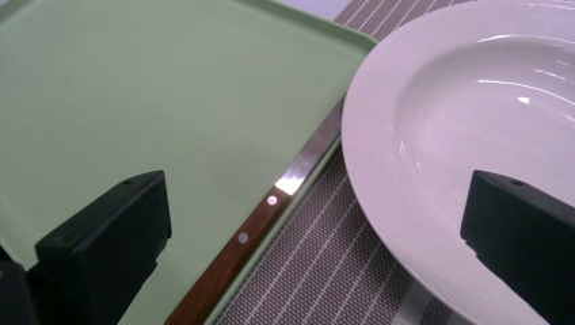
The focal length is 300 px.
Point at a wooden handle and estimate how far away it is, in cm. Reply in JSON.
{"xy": [194, 308], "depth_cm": 15.9}
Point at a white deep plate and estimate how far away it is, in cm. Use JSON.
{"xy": [460, 103], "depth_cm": 19.8}
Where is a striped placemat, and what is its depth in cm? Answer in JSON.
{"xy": [328, 278], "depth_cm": 16.9}
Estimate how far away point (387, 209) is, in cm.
15.1
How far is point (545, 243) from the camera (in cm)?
6.7
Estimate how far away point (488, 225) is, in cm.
8.2
